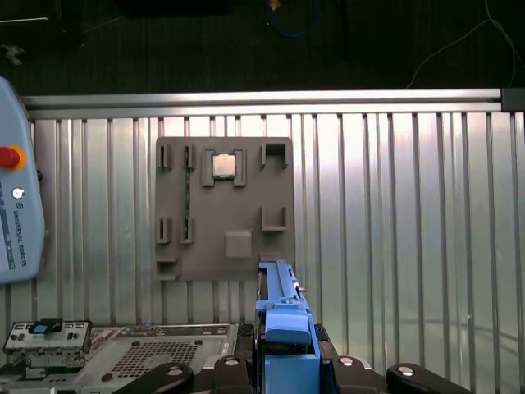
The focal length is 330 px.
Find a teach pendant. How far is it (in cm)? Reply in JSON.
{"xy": [12, 205], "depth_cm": 45.3}
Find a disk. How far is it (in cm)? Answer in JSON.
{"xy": [281, 307], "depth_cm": 13.8}
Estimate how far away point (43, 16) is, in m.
1.136
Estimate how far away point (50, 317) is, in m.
0.488
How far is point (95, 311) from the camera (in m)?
0.490
